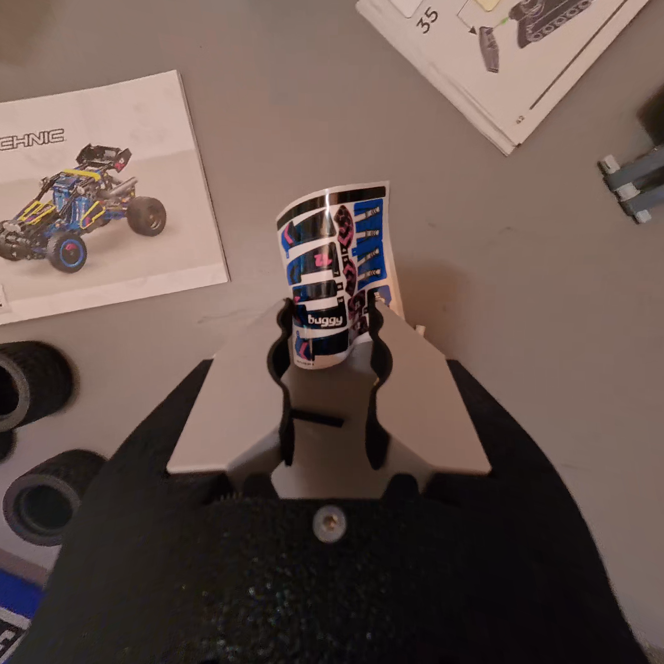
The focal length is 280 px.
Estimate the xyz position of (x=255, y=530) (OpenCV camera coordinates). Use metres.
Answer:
(-0.014, 0.035, 0.049)

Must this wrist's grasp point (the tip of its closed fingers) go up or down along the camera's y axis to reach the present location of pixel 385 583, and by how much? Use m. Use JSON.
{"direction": "down", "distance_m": 0.053}

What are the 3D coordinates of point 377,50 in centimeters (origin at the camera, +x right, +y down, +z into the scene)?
(2.2, -13.9, 13.7)

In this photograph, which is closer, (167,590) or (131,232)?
(167,590)

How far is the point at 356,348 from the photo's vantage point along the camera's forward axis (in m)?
0.16

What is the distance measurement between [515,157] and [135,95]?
19.4cm

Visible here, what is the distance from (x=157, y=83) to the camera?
5.41 inches

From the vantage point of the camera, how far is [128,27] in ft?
0.45

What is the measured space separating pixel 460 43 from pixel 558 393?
7.37 inches

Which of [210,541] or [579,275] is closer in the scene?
[210,541]

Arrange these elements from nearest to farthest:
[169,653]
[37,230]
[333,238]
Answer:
[169,653] → [333,238] → [37,230]

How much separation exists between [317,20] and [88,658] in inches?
8.64

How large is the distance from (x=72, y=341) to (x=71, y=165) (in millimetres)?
92

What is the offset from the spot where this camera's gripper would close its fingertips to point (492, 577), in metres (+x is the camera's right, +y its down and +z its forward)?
(0.025, 0.053, -0.109)

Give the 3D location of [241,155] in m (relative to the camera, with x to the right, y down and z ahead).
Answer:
(-0.047, -0.091, 0.144)

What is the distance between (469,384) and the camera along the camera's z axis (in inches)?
3.35

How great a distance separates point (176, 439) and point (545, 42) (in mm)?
219

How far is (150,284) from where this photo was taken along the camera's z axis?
15.0cm

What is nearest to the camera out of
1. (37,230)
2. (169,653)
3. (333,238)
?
(169,653)

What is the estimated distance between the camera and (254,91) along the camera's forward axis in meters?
0.14

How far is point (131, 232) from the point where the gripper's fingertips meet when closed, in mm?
112

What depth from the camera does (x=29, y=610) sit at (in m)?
0.16

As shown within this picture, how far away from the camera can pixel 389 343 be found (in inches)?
4.00

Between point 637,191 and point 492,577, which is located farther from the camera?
point 637,191

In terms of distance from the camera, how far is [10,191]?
0.14 m

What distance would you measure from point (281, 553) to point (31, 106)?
0.731 feet

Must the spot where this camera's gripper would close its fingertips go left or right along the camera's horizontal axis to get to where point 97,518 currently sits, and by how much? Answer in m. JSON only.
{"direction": "left", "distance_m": 0.045}
